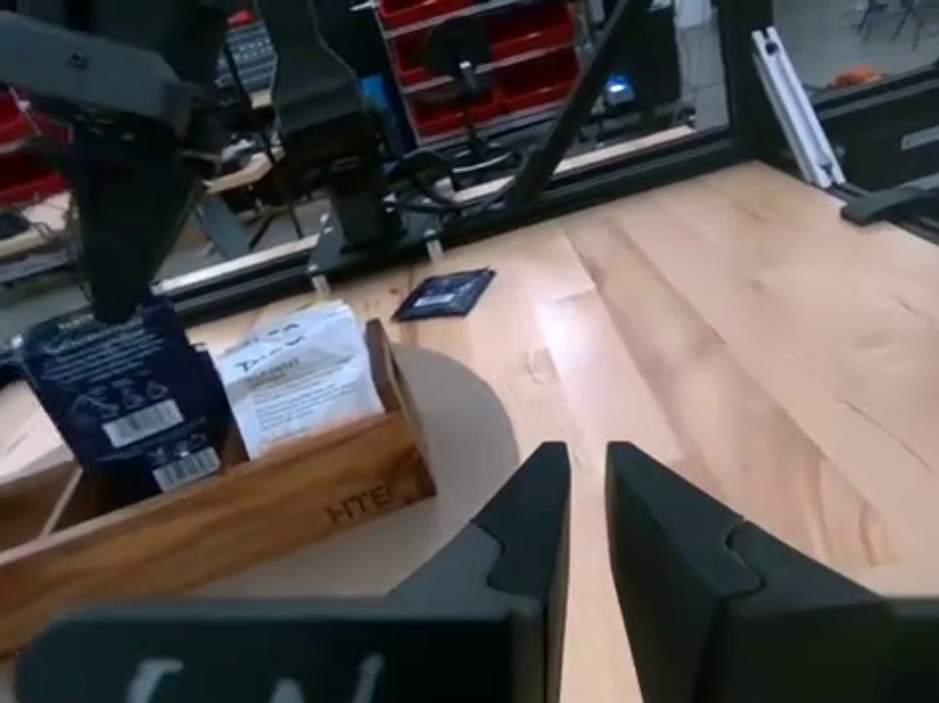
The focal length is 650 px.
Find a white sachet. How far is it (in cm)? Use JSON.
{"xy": [296, 368], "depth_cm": 29.1}
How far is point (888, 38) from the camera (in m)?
3.522
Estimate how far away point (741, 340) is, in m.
0.348
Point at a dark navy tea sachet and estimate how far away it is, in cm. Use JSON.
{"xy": [118, 388], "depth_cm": 28.5}
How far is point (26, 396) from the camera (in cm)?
54.1
